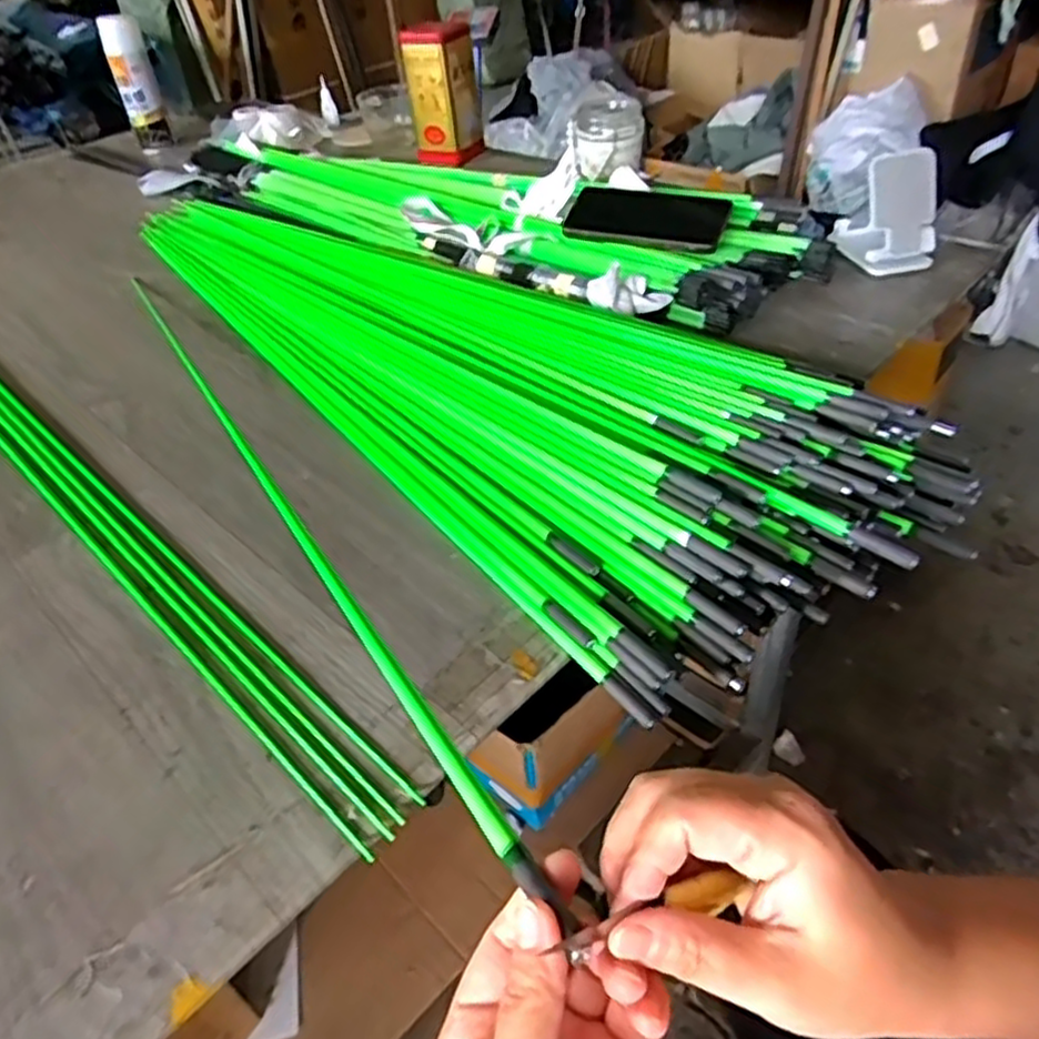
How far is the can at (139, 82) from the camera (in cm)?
130.5
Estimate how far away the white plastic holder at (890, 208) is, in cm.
76.3
